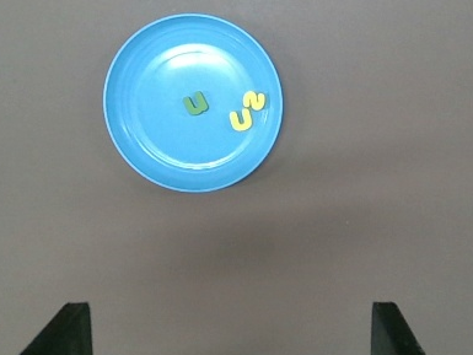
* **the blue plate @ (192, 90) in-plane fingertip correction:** left by 7.1 centimetres / up by 7.7 centimetres
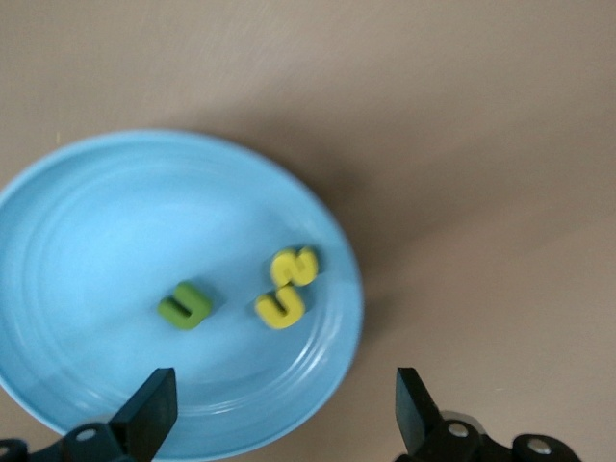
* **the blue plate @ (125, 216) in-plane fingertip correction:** left by 8.7 centimetres / up by 6.9 centimetres
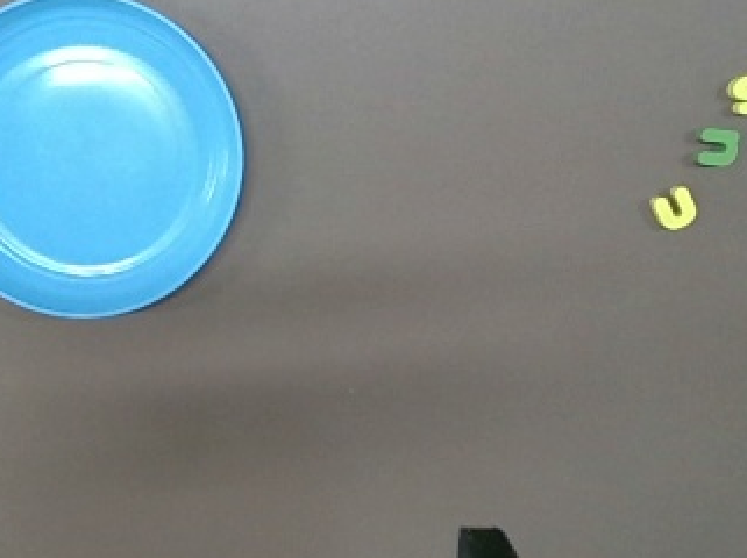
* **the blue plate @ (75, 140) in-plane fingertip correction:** left by 9.9 centimetres / up by 6.9 centimetres
